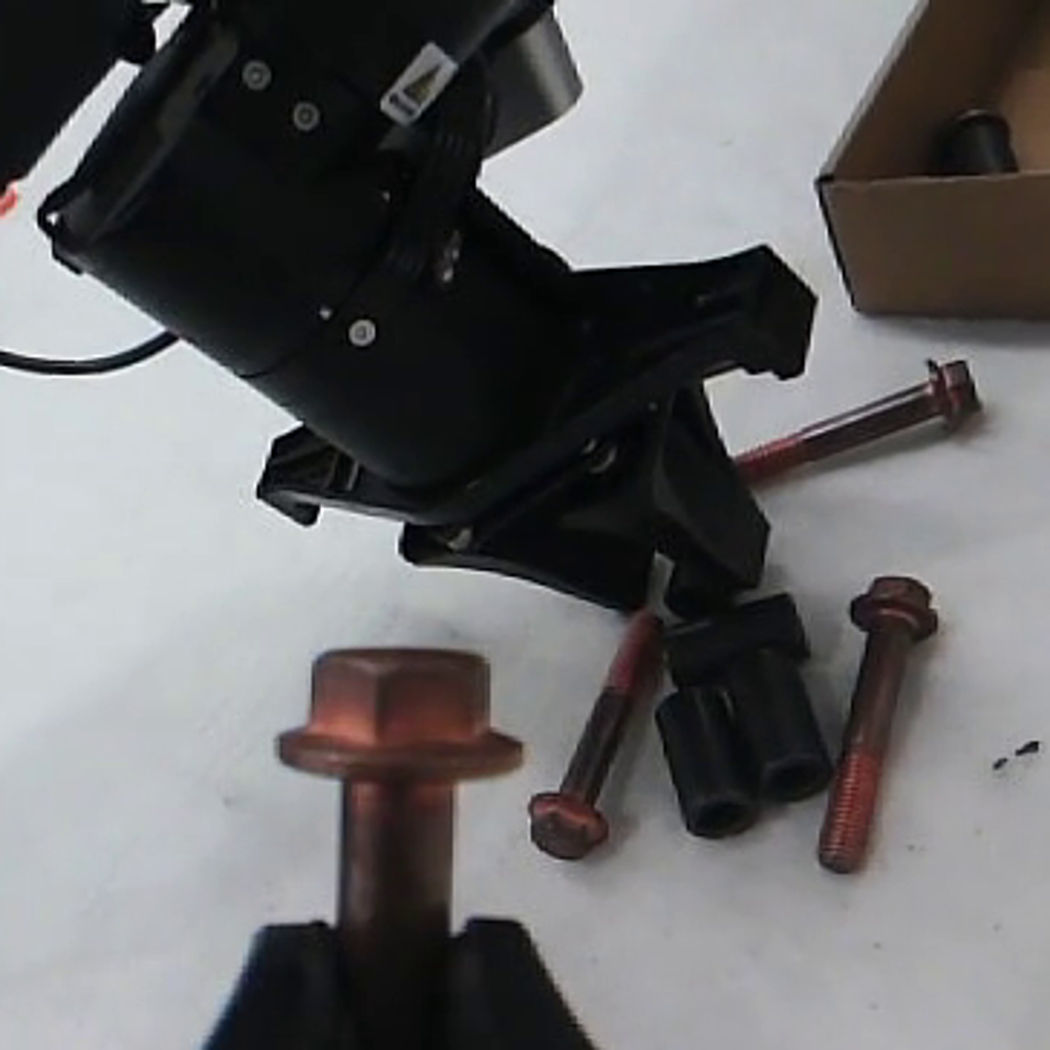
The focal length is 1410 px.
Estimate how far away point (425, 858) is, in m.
0.108
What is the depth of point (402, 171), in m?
0.274
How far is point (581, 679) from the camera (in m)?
0.388
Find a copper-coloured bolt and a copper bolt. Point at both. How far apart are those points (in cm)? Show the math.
Copper-coloured bolt: at (569, 829), depth ≈ 34.2 cm
Copper bolt: at (889, 612), depth ≈ 34.2 cm
Offset across the image ≈ 9.3 cm
Depth offset = 34.2 - 34.2 = 0.0 cm
Straight-line distance = √(offset across the image² + depth offset²) = √(9.3² + 0.0²) = 9.3 cm
